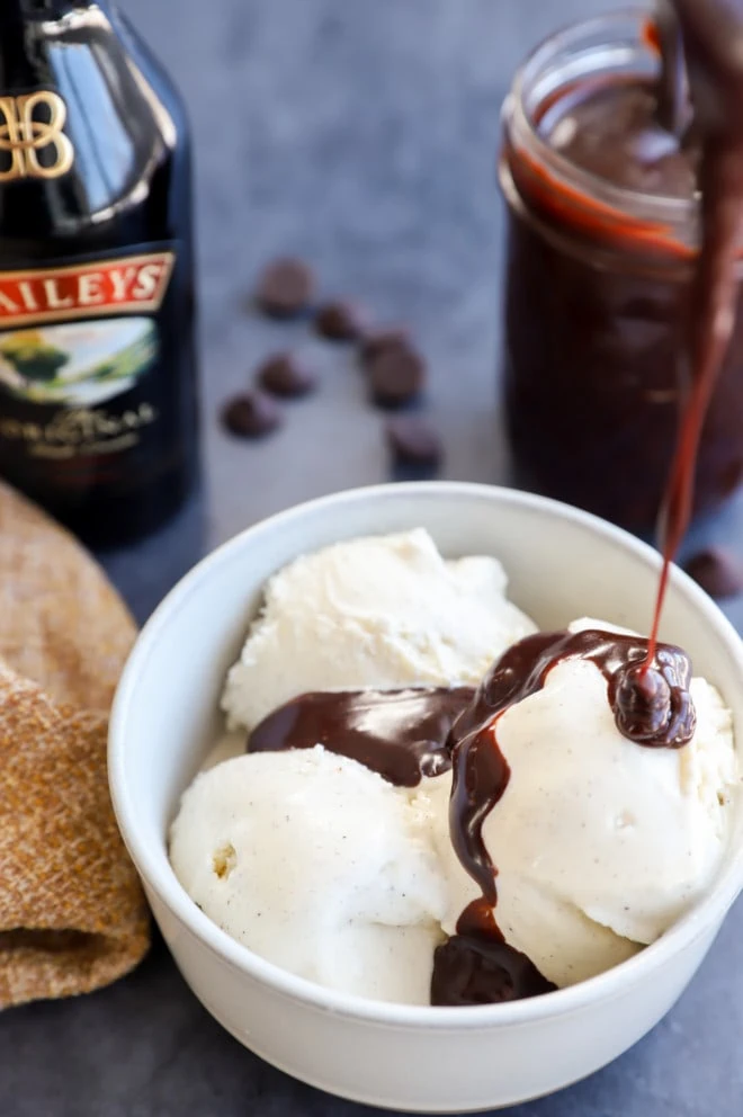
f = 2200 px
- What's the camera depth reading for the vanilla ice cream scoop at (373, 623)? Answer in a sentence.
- In this image, the depth of the vanilla ice cream scoop at (373, 623) is roughly 406mm.
